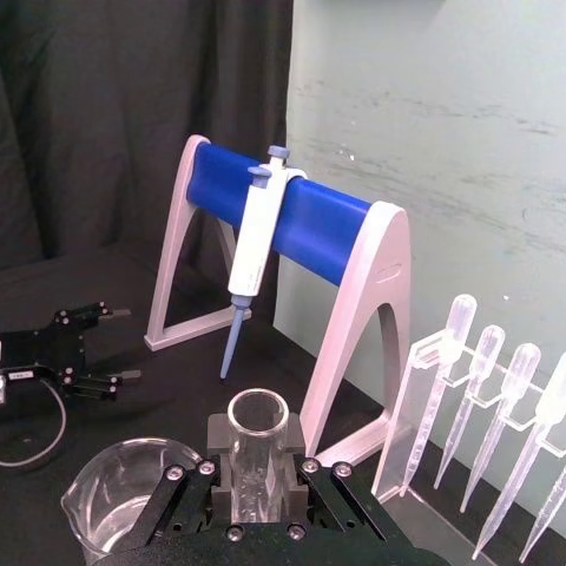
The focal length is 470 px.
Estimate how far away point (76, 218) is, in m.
0.861
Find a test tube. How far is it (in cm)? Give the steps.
Location: (257, 412)
Edges: (230, 455), (283, 455)
Span in pixels = 283 - 230 = 53 px
Real span ≈ 1.6 cm
Depth = focal length × real span / span in pixels = 470 × 1.6 / 53 = 14.2 cm
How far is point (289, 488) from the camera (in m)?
0.134
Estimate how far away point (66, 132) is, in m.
0.780
